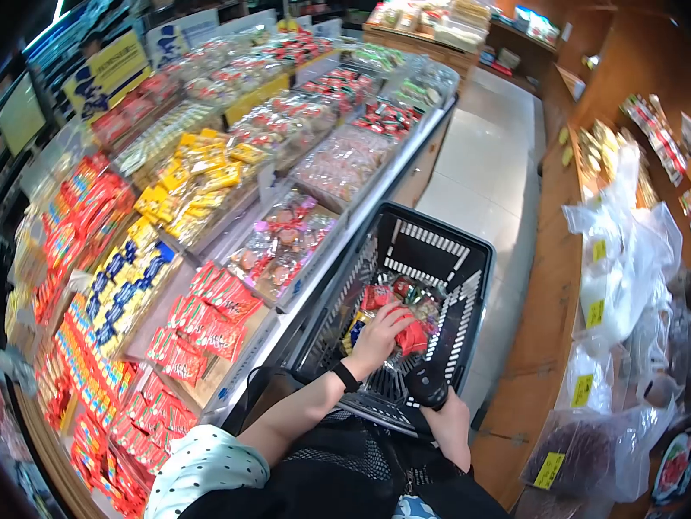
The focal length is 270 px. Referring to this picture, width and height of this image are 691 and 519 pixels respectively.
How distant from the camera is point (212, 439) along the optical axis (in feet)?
0.619

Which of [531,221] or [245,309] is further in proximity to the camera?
[531,221]

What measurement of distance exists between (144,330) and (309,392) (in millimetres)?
391

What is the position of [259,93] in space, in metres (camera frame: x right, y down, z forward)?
(-0.267, -0.509, 0.669)

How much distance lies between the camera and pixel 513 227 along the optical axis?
1.752m

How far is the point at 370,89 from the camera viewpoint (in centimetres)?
85.3

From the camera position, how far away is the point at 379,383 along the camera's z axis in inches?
26.05

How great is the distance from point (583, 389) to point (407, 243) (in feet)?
2.387

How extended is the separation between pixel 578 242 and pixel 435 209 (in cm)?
93.9

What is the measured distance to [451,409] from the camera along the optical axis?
333 mm

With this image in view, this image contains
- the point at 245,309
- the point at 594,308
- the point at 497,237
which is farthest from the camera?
the point at 497,237

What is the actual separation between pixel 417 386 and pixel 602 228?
1.046 meters

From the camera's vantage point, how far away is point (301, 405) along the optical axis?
344 millimetres

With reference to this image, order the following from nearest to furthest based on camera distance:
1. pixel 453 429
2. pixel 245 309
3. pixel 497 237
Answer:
pixel 453 429 < pixel 245 309 < pixel 497 237

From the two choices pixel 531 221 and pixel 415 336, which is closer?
pixel 415 336

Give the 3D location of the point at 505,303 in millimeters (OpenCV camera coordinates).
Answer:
(992, 271, 1414)

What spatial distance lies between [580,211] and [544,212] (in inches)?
40.00

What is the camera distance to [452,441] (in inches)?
11.73

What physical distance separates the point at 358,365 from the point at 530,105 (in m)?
4.838

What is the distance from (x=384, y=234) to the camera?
712 millimetres

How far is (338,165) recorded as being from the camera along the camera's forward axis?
2.359 ft

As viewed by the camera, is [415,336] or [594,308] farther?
[594,308]

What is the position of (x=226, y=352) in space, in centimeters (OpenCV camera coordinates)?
(-25.2, 19.3, 49.6)
